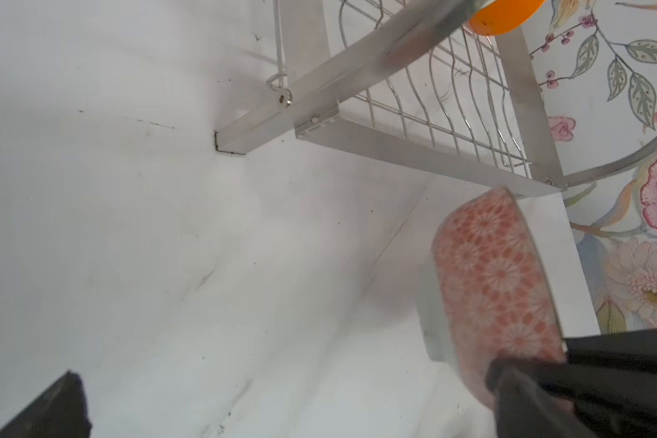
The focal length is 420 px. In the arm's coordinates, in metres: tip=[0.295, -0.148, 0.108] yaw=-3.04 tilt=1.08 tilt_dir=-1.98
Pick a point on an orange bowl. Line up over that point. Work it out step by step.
Orange bowl: pixel (519, 4)
Spot straight below the gripper: (114, 382)
Gap right in the picture ≈ 0.294 m
Gap up in the picture ≈ 0.289 m
Picture right, in the arm's axes = (cos(yaw), sin(yaw)) = (cos(-3.04), sin(-3.04)) = (-0.995, -0.101)
Picture up, in the arm's axes = (-sin(yaw), cos(yaw)) = (0.101, -0.995)
Move = gap right × picture right + gap up × picture up = 0.294 × (-0.995, -0.101) + 0.289 × (0.101, -0.995) = (-0.263, -0.317) m
Goal = tip + move = (0.295, -0.148) + (-0.263, -0.317) = (0.032, -0.465) m
Length of the move = √((-0.263)² + (-0.317)²) = 0.412 m
Lined up to begin with (within 0.02 m)? 0.412 ≥ 0.02, so no
